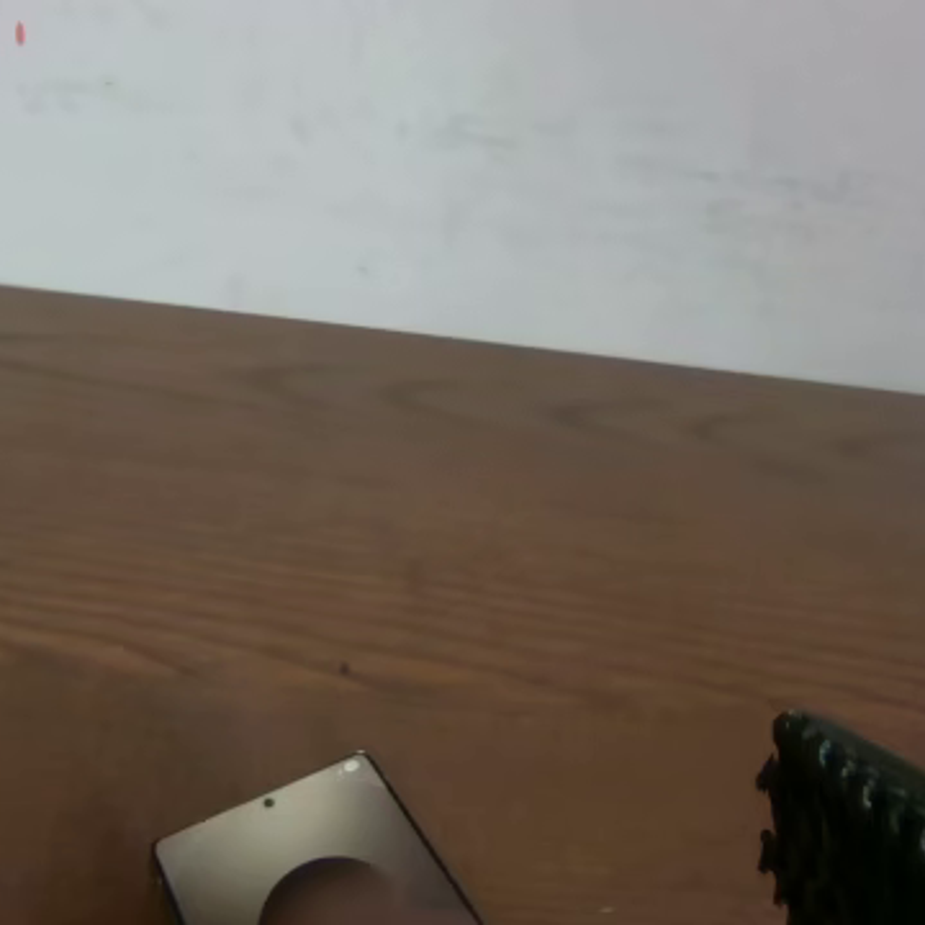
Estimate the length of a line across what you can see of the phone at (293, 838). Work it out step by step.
Actual span: about 7.9 cm
Edge pixels: (163, 838), (425, 838)
Span in the image = 425 - 163 = 262 px
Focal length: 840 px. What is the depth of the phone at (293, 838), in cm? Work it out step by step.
Distance = focal length * actual span / span in the image = 840 * 7.9 / 262 = 25.3 cm
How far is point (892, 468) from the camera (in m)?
0.544
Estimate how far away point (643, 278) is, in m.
0.604
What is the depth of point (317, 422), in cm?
48.6
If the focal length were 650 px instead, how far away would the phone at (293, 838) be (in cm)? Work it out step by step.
Distance = focal length * actual span / span in the image = 650 * 7.9 / 262 = 19.6 cm
